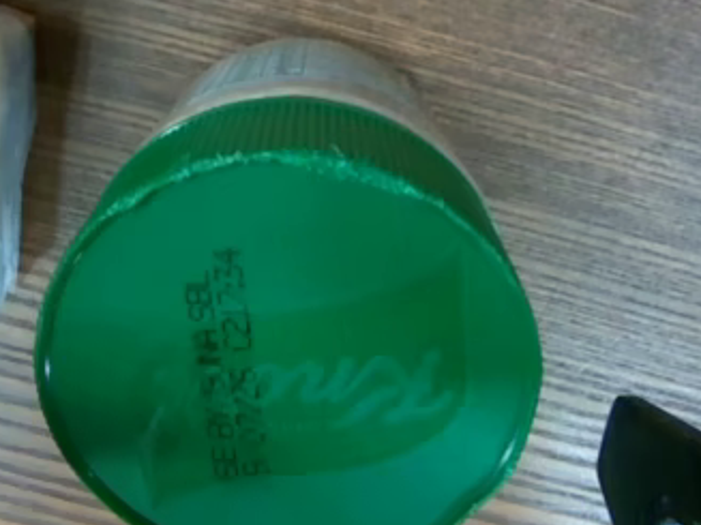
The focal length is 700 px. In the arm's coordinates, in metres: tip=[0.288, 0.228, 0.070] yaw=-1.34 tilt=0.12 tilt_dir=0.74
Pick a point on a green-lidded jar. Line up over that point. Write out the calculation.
Green-lidded jar: at (288, 365)
Spot straight below the gripper: (264, 429)
Offset right in the picture ~ 0.003 m
Offset up in the picture ~ 0.013 m
Picture right, in the arm's axes = (cos(yaw), sin(yaw)) = (cos(-1.34), sin(-1.34)) = (0.229, -0.973)
Picture up, in the arm's axes = (-sin(yaw), cos(yaw)) = (0.973, 0.229)
Move = offset right * picture right + offset up * picture up = 0.003 * (0.229, -0.973) + 0.013 * (0.973, 0.229) = (0.013, 0.000) m
Goal = tip + move = (0.288, 0.228) + (0.013, 0.000) = (0.301, 0.228) m
Distance to move = sqrt(0.013**2 + 0.000**2) = 0.013 m
Lined up already (within 0.02 m)? 0.013 < 0.02, so yes
